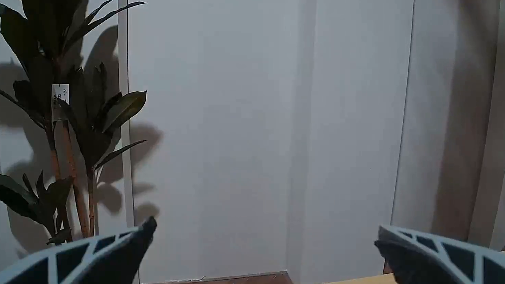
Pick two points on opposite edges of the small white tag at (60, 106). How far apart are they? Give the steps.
Physical size ≈ 12.3 cm
Opposite edges: (60, 84), (60, 120)
Apparent size = 120 - 84 = 36 px
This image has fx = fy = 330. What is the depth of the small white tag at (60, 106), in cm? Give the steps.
Distance from the camera = focal length * physical size / apparent size = 330 * 12.3 / 36 = 112.8 cm
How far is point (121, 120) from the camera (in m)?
1.244
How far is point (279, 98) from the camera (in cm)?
164.9
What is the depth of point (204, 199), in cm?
166.1
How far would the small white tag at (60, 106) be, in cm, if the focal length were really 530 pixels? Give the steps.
Distance from the camera = focal length * physical size / apparent size = 530 * 12.3 / 36 = 181.1 cm
